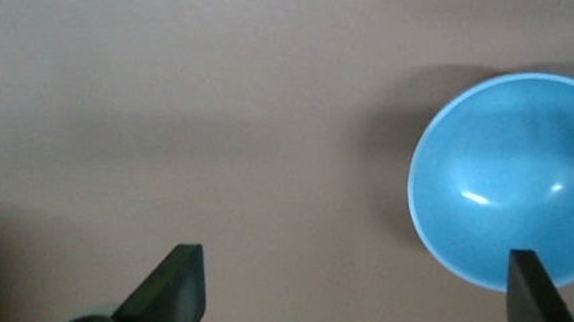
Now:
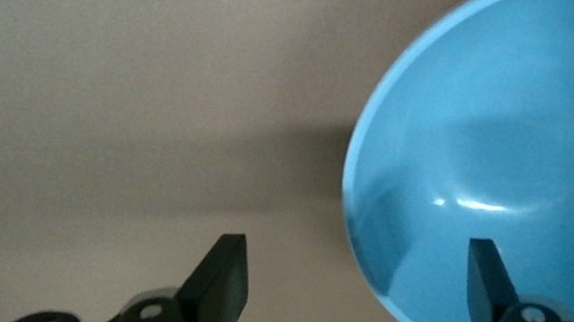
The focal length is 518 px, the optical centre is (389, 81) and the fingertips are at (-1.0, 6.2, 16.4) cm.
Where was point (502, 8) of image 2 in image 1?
[488, 92]
